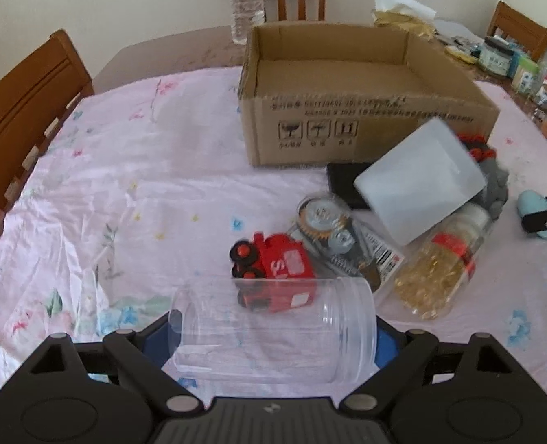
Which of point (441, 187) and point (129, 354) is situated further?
point (441, 187)

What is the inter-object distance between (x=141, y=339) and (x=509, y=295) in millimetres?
264

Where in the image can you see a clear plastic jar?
[275, 332]

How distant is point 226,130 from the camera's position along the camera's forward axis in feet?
1.07

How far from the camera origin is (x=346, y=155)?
0.27m

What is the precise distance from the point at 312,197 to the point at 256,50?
0.28m

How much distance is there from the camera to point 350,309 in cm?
12.0

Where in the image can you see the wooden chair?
(18, 119)

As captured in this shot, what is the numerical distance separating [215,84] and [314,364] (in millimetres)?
393

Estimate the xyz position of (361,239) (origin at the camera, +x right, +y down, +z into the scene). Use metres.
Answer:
(0.063, 0.012, 0.210)

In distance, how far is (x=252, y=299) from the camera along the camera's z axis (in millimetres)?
126

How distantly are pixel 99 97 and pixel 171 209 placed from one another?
0.33 m

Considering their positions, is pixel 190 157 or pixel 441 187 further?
pixel 190 157

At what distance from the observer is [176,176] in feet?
0.92

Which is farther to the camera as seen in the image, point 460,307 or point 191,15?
point 191,15

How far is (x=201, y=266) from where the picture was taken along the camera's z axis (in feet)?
0.73

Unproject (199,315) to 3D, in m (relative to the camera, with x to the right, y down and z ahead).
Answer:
(-0.032, 0.040, 0.123)

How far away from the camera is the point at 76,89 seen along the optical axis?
0.49m

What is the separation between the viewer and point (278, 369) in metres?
0.12
